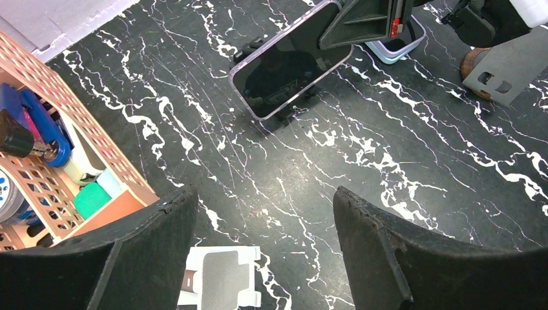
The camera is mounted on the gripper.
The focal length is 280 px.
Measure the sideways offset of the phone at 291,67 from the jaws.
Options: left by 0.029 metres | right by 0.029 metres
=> right by 0.029 metres
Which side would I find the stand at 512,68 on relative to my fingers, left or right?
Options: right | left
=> right
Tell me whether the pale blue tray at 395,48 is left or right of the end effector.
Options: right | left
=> right
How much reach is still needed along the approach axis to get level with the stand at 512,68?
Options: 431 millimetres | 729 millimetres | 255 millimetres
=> 255 millimetres
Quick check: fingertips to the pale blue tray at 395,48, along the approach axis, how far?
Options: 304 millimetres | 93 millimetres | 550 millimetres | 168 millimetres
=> 304 millimetres
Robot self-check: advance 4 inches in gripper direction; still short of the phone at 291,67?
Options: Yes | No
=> Yes
